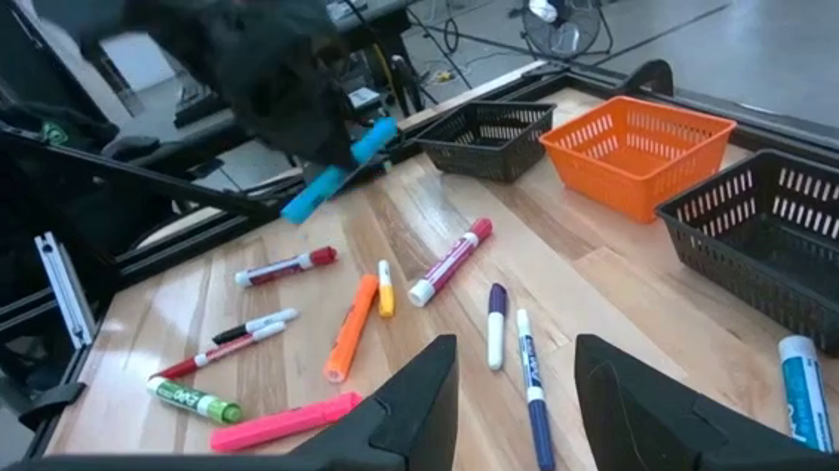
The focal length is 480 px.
Operator: Starting above the pink marker at (x=440, y=273), does the gripper need to move right in the image to reach the light blue marker at (x=796, y=347)?
A) no
B) yes
Robot: B
Operator: If a printer prints this photo starting from its top edge, which of the pink marker at (x=440, y=273) or the light blue marker at (x=796, y=347) gets printed first?
A) the pink marker
B) the light blue marker
Robot: A
Operator: When painting this scene from back to front, would the light blue marker at (x=796, y=347) be painted before the pink marker at (x=440, y=273)?
A) no
B) yes
Robot: A
Operator: Would a coin placed midway between the pink marker at (x=440, y=273) and the light blue marker at (x=796, y=347) be on the right of the light blue marker at (x=796, y=347) in the photo?
A) no
B) yes
Robot: A
Operator: If both were the same real size, which would look smaller in the photo: the light blue marker at (x=796, y=347) or the pink marker at (x=440, y=273)?
A) the pink marker
B) the light blue marker
Robot: A
Operator: In a Cartesian frame with y pointing up over the image, would subtracting the y of the light blue marker at (x=796, y=347) from the y of the pink marker at (x=440, y=273) give a positive or negative number?
A) negative
B) positive
Robot: B
